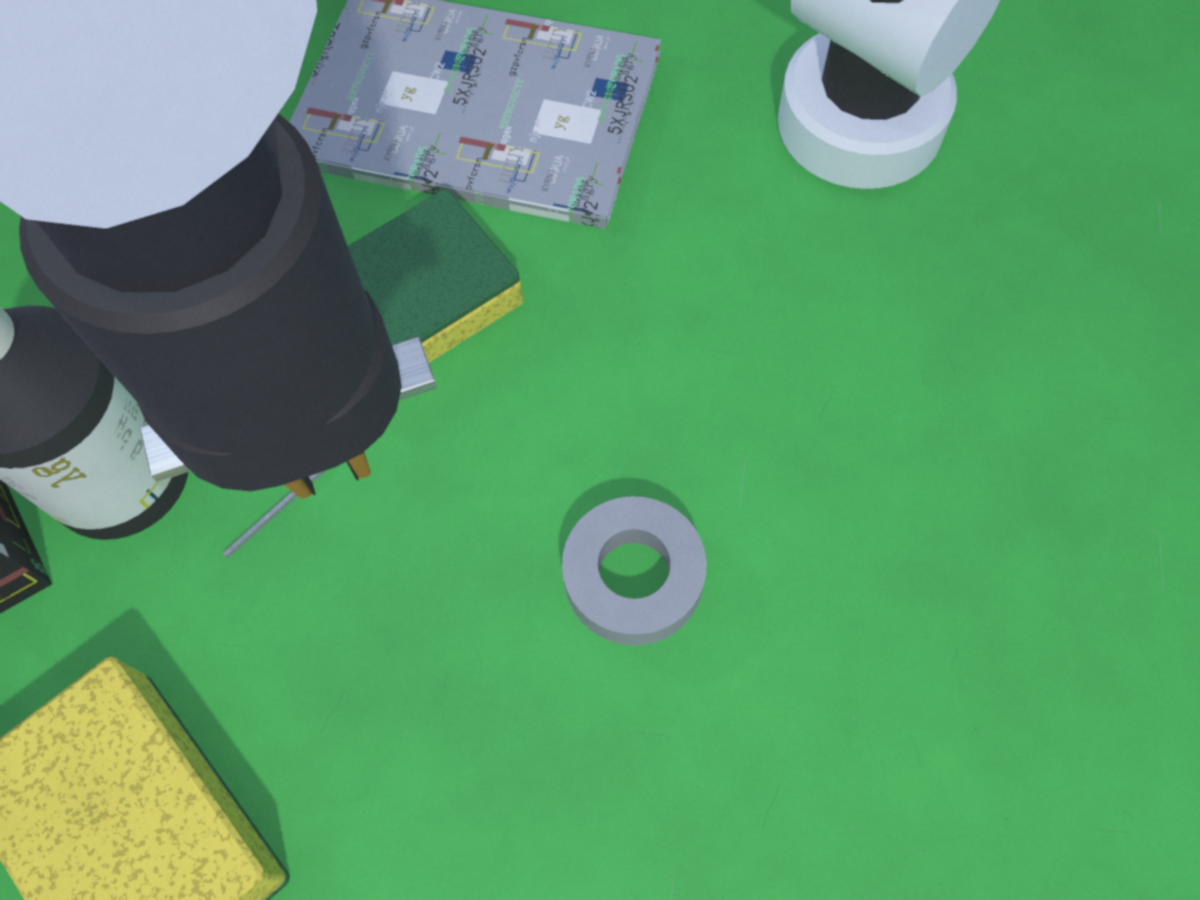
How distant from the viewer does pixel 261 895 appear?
0.420 metres

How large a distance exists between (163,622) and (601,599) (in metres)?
0.198

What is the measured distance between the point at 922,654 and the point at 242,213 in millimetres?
354

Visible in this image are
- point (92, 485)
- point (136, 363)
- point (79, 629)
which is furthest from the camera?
point (79, 629)

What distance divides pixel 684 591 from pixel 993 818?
156 mm

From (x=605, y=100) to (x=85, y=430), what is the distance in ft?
1.057

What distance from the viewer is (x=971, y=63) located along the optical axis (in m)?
0.609

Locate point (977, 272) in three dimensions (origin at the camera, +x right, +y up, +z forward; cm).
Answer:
(19.3, 9.1, 55.1)

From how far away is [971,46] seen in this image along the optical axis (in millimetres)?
523

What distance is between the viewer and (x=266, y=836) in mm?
445

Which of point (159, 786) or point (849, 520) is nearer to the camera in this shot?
point (159, 786)

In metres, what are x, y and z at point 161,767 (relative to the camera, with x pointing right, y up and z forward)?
(-0.171, -0.124, 0.420)

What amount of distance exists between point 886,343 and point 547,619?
0.217m

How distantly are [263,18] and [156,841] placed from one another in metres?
0.335

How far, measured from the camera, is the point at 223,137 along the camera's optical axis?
0.194 meters

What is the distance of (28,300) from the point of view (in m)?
0.556

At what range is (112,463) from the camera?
452 millimetres

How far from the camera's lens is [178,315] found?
231 millimetres

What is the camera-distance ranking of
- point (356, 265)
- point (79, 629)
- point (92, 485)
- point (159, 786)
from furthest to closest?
point (356, 265), point (79, 629), point (92, 485), point (159, 786)

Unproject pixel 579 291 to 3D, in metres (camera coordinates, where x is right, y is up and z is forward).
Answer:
(-0.011, 0.081, 0.551)

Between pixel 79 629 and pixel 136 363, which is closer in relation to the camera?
pixel 136 363

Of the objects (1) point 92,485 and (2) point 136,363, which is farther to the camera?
(1) point 92,485

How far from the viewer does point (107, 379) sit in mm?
434
